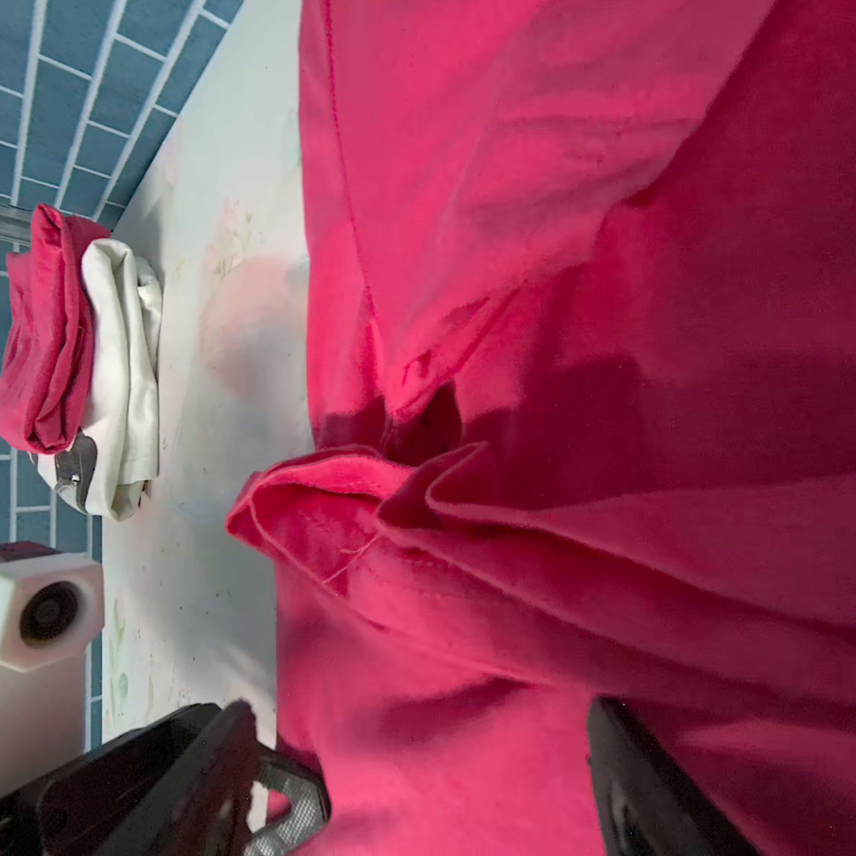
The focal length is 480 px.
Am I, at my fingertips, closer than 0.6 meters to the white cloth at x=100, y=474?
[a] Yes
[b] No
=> a
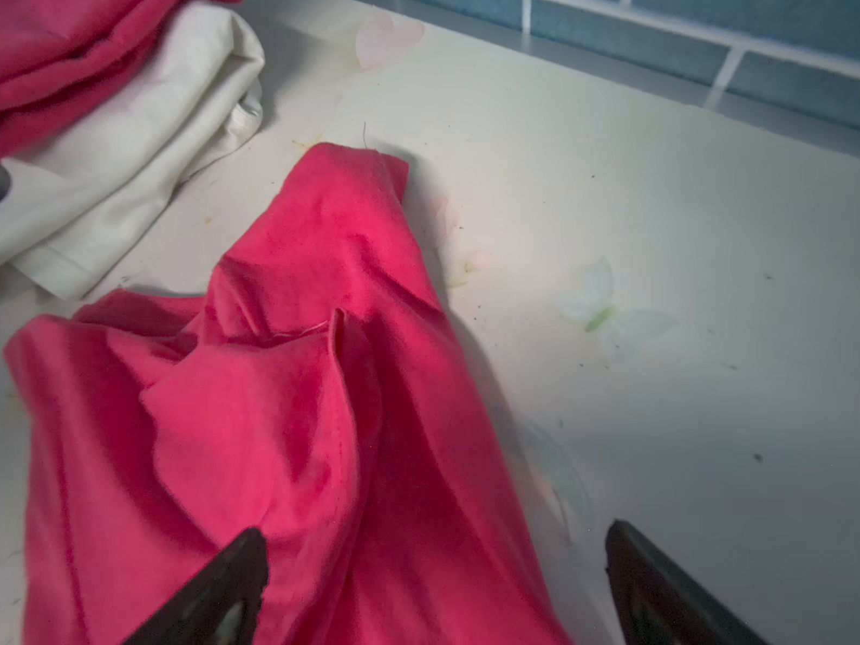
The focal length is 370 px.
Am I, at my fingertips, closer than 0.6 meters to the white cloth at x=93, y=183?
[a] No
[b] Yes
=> b
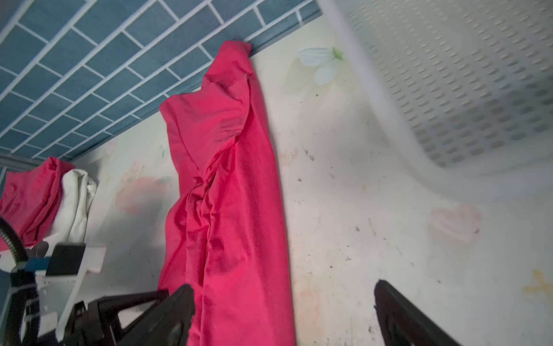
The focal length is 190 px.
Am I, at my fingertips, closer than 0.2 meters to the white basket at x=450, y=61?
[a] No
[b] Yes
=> a
